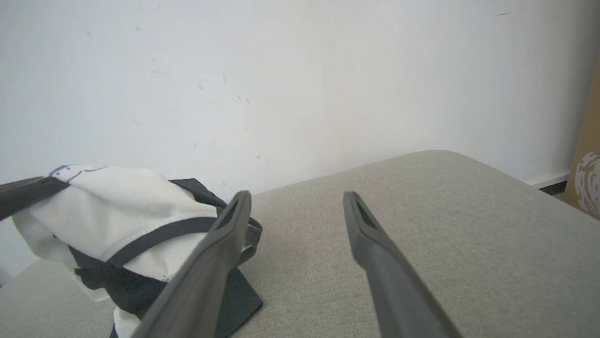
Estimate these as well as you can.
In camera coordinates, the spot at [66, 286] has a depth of 14.8 inches.
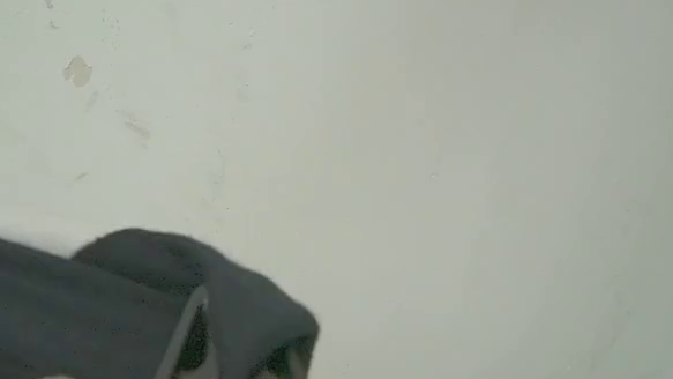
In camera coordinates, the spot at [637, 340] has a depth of 13.3 inches.
